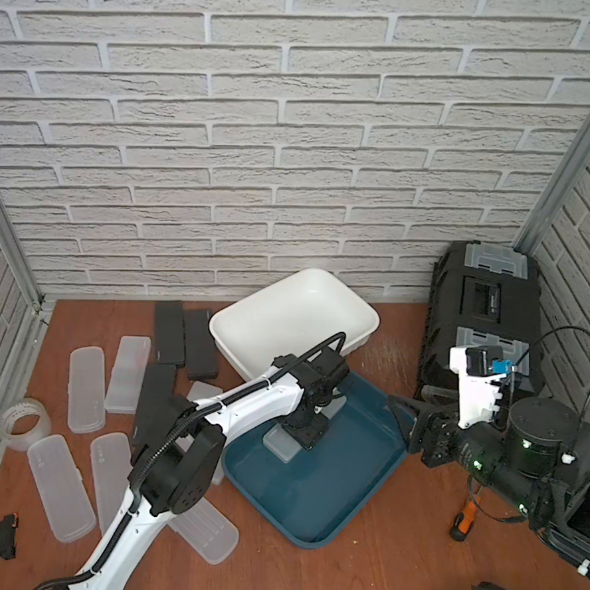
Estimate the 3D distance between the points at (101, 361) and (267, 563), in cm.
56.3
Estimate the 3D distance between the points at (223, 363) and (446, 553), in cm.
57.5
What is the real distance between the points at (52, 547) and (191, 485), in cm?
43.2
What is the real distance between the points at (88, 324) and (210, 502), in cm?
56.2
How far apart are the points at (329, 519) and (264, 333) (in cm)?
46.6
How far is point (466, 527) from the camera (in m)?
0.849
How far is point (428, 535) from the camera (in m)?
0.870
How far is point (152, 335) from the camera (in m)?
1.130
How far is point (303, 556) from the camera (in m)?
0.845
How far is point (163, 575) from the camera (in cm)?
82.1
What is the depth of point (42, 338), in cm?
115.5
